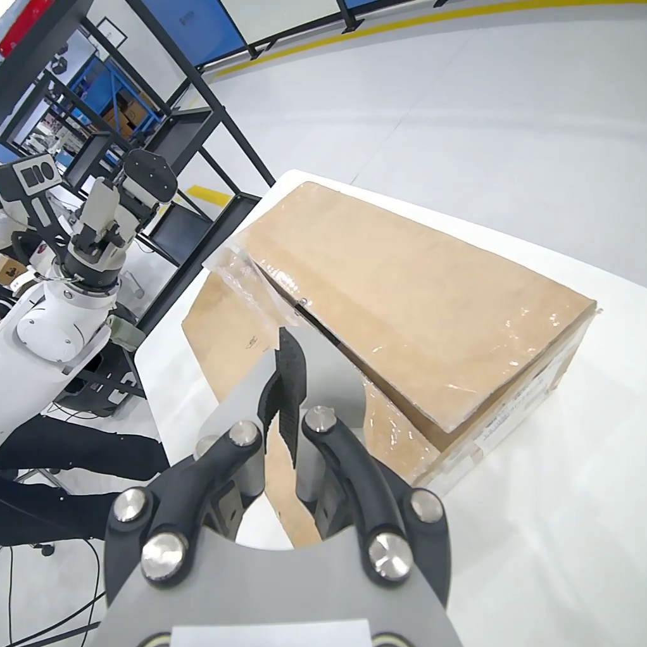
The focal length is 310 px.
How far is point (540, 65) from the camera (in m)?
1.143
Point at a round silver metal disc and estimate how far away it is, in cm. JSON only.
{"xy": [389, 551], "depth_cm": 5.8}
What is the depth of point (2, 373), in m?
0.380
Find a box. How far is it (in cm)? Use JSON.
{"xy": [456, 337], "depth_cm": 19.3}
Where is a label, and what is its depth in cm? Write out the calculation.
Location: (316, 644)
Opposite edges: (170, 644), (371, 644)
Apparent size = 371 - 170 = 201 px
Actual size ≈ 3.4 cm
Distance from the camera = focal length · actual size / apparent size = 310 · 3.4 / 201 = 5.2 cm
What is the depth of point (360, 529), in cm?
6.2
